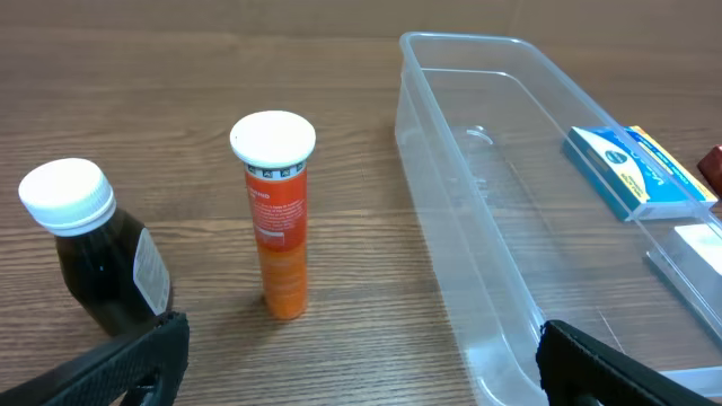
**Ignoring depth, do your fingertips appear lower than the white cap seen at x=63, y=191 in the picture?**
yes

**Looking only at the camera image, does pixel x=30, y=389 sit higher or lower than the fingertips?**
lower

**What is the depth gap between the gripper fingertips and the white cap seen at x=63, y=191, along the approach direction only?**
6.5 cm

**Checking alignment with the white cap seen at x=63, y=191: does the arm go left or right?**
left

